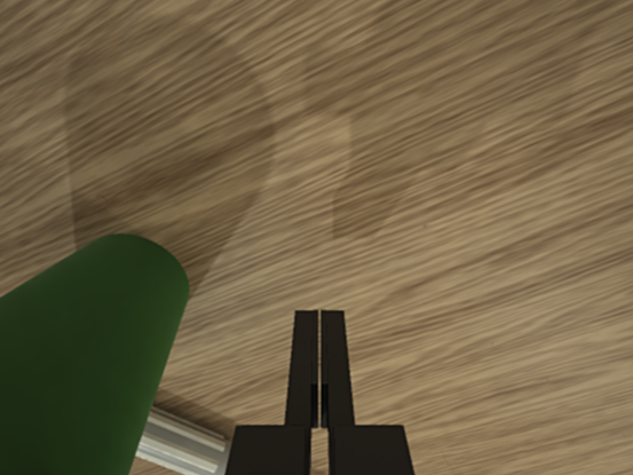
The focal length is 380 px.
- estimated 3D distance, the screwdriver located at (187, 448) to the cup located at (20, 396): 0.14 metres
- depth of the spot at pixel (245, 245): 0.17 metres
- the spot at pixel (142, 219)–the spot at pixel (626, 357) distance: 0.25 metres
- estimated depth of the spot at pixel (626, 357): 0.19 metres
